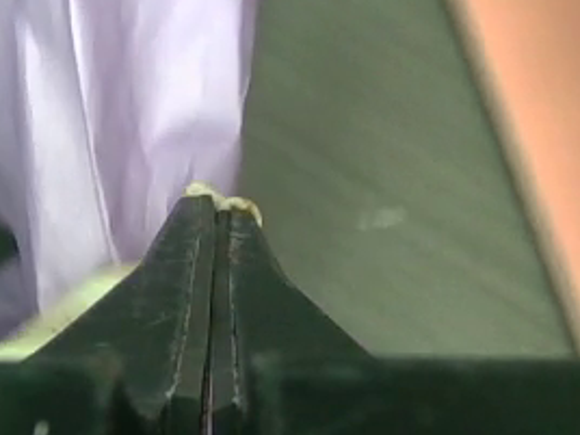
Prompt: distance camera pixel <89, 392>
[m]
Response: Its depth is about 0.038 m.

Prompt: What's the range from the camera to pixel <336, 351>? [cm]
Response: I'd say 8.7 cm.

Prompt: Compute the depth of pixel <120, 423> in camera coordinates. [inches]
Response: 1.6 in, roughly.

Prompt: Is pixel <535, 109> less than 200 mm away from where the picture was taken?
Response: no

